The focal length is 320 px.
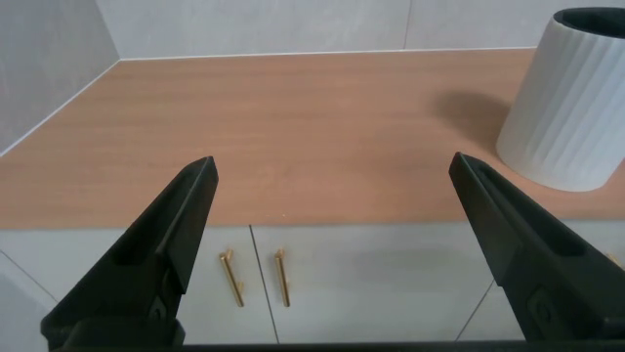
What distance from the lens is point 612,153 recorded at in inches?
15.21

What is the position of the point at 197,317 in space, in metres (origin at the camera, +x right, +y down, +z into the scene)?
(-0.223, 0.272, 0.627)

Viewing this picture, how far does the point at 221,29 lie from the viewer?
2.663 ft

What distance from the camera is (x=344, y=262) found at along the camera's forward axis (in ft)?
1.580

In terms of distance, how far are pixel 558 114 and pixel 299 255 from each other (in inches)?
15.03

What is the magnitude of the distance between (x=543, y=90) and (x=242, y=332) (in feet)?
2.292

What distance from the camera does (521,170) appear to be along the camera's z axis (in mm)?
452

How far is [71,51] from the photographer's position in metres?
0.694

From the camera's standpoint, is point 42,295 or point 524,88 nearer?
point 524,88

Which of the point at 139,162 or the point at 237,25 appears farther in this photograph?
the point at 237,25

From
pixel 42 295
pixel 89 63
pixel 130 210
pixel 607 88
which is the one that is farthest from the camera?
pixel 89 63

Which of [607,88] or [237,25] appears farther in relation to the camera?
[237,25]

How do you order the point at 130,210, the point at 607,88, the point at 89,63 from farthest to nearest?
the point at 89,63, the point at 130,210, the point at 607,88

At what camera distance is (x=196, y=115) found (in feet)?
1.992

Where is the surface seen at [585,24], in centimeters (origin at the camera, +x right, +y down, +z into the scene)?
(34.2, -19.3, 38.9)

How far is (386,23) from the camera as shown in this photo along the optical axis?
0.811 m

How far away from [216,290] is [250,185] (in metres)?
0.216

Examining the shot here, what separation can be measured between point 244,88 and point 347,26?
1.083ft

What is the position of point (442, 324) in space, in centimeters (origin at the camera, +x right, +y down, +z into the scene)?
(29.1, 31.5, 69.0)

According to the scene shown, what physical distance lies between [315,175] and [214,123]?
0.784 ft

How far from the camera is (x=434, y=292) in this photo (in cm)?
57.3

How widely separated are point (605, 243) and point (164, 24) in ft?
3.299

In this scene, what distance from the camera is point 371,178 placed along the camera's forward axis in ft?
1.504
